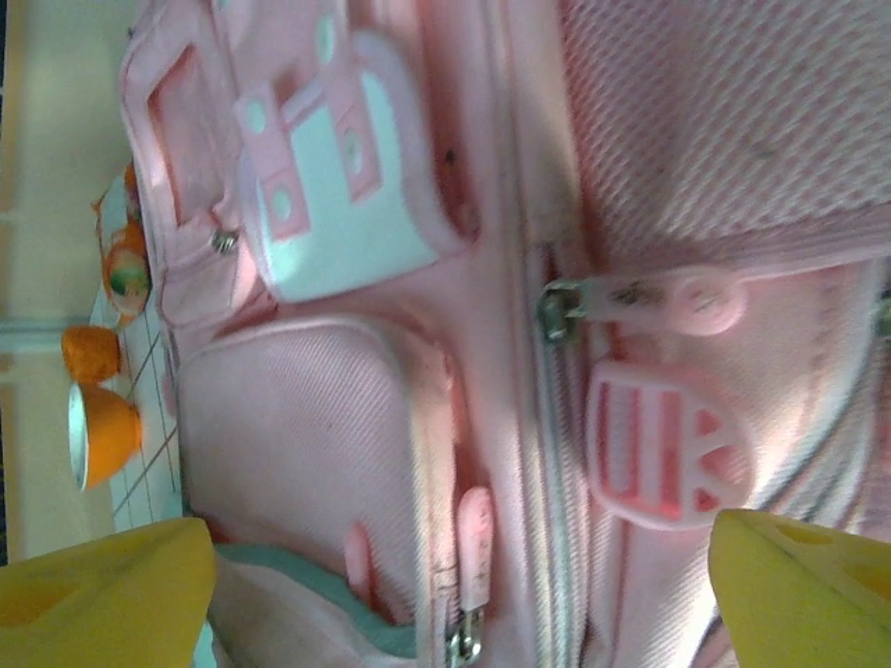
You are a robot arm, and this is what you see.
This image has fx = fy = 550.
Q1. Mirror this picture across its horizontal midline: is the pink plastic buckle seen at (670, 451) now right or left of centre?
A1. right

Q2. When the gripper slides sideways to push the pink plastic buckle, which side of the gripper trails, right or left, from the camera's view?
A2. left

